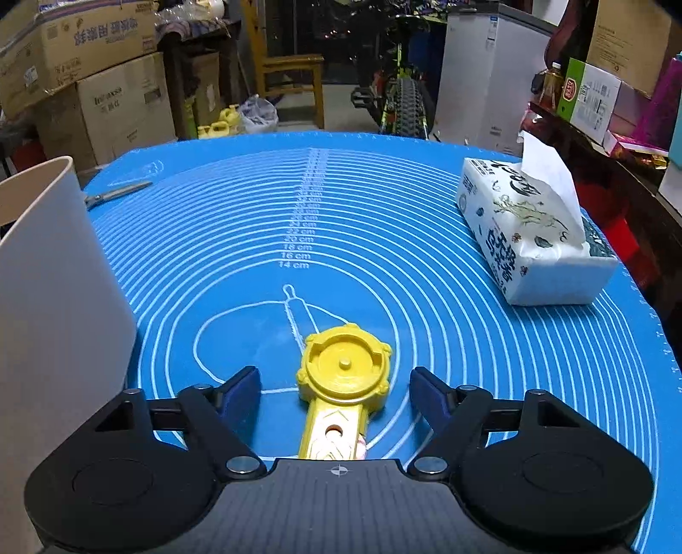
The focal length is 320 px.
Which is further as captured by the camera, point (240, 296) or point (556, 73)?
point (556, 73)

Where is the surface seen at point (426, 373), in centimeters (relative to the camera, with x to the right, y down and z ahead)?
(3.6, 3.1, 12.7)

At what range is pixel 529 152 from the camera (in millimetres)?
162

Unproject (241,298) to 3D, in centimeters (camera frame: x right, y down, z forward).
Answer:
(-6.4, -0.1, 20.2)

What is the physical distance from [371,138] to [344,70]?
9.058ft

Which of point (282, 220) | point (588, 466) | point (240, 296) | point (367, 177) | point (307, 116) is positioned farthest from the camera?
point (307, 116)

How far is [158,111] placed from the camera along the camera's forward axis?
785 mm

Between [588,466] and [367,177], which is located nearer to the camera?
[588,466]

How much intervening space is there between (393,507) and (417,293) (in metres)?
0.171

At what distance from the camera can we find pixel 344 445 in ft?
0.408

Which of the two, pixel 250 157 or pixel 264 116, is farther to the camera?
pixel 264 116

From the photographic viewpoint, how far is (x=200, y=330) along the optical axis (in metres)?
0.183

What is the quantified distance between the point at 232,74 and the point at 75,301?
1776 millimetres

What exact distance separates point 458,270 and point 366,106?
3.189 ft

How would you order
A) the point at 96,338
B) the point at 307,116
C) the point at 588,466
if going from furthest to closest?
1. the point at 307,116
2. the point at 96,338
3. the point at 588,466

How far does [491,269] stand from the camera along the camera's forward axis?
0.218 meters

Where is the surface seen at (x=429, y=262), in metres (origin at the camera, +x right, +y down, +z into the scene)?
(0.066, -0.028, 0.228)

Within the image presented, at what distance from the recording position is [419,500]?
0.157ft

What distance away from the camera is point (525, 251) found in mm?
171

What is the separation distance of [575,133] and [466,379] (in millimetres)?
905

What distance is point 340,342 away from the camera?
0.155 metres

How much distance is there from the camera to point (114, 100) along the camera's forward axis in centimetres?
57.7

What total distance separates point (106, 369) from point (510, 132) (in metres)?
1.437
